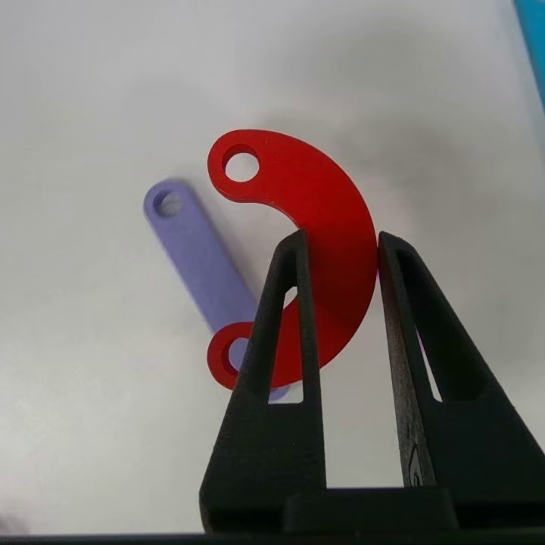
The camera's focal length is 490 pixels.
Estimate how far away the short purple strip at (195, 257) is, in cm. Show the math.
True span ≈ 2.0 cm
Edge pixels: (175, 269), (221, 243)
Apparent span = √((221 − 175)² + (269 − 243)²) = 53 px
Distance = focal length × true span / apparent span = 490 × 2.0 / 53 = 18.5 cm
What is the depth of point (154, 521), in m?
0.184
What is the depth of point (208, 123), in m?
0.187
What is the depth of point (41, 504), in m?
0.188
